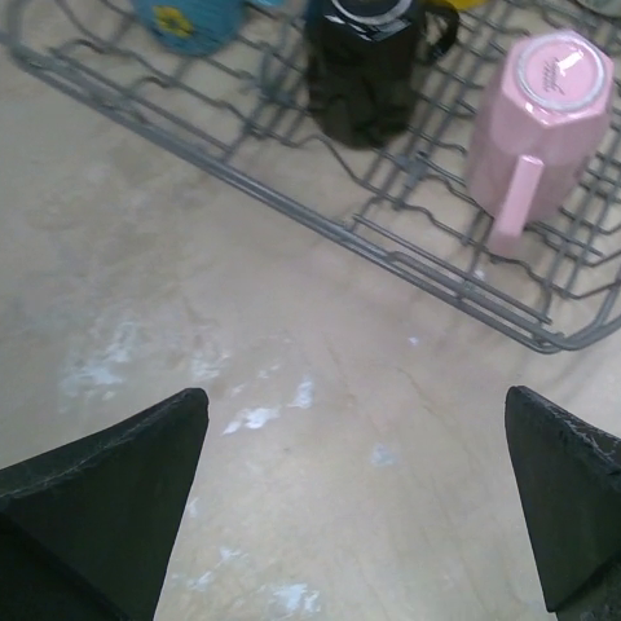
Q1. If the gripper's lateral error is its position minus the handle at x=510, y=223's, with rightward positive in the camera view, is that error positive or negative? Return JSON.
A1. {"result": "negative"}

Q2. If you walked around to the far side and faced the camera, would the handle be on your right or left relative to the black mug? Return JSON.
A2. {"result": "left"}

